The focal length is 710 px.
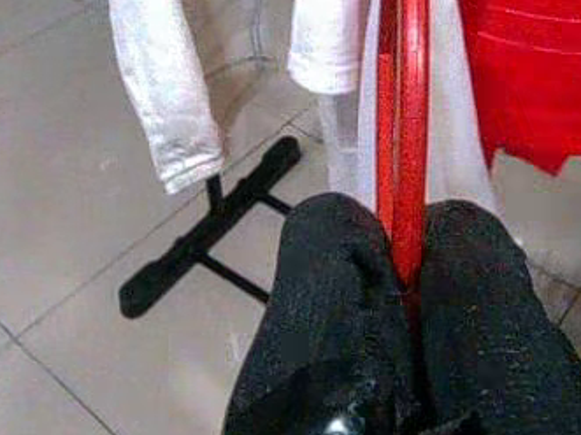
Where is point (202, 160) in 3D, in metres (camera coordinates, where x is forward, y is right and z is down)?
(0.512, -0.063, -0.042)

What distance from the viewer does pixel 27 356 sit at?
943 mm

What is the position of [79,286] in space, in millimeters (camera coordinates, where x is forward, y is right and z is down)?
(1004, -290, 93)

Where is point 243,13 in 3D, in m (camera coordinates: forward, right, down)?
(0.561, -0.039, -0.166)

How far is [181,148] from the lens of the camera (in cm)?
49.6

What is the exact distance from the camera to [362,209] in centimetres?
9.0

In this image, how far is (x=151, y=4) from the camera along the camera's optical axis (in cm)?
44.2

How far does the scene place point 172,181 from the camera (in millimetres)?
514

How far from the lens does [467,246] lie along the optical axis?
83 mm

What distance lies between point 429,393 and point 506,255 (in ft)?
0.074

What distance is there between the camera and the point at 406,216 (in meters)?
0.086

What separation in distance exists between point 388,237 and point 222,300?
903 mm

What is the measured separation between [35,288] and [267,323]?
3.269 feet

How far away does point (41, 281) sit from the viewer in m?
1.008

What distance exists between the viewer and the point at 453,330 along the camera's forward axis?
0.233ft
